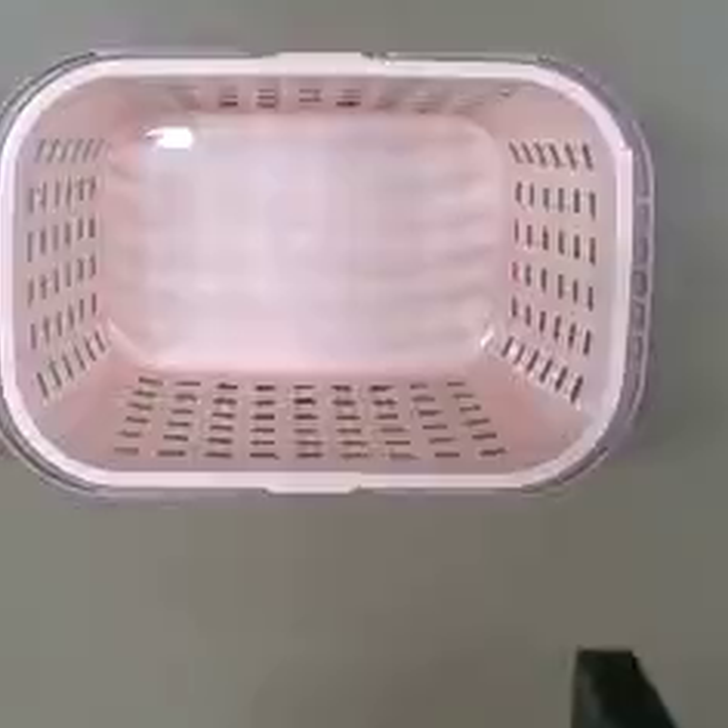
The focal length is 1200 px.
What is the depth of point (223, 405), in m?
0.65
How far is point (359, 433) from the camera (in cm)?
60.9
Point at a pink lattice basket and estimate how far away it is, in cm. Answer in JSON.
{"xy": [316, 436], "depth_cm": 60.9}
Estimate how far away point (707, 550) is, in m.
0.73
